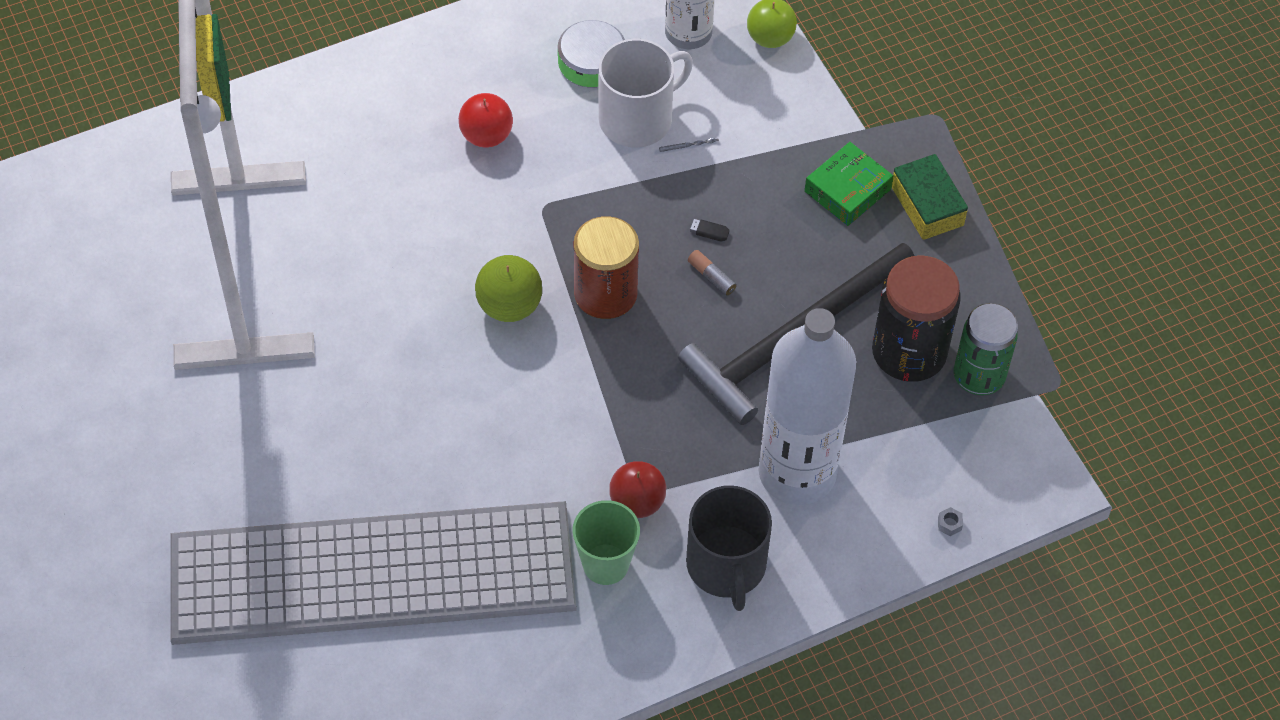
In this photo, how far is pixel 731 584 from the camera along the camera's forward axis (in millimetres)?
2615

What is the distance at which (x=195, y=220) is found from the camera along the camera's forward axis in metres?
2.891

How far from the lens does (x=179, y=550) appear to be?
8.664 feet

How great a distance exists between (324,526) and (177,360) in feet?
0.924

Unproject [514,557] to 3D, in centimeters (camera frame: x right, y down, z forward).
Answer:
(-13.6, 21.5, 264.3)

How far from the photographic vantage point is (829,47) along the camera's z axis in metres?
4.152

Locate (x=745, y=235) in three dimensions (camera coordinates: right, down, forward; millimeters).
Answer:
(126, -148, 2893)

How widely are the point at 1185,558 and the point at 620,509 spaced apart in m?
1.340

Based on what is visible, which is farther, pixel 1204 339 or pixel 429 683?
pixel 1204 339

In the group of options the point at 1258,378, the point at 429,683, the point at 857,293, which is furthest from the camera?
the point at 1258,378

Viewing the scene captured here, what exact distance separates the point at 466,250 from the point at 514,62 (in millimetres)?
288

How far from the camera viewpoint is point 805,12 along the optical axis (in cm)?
419.2

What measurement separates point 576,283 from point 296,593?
486mm

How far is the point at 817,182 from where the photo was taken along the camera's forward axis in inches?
114.13

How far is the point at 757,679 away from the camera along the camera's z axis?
3531mm

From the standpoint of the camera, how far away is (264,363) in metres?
2.788

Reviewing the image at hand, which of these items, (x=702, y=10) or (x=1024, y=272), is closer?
(x=702, y=10)
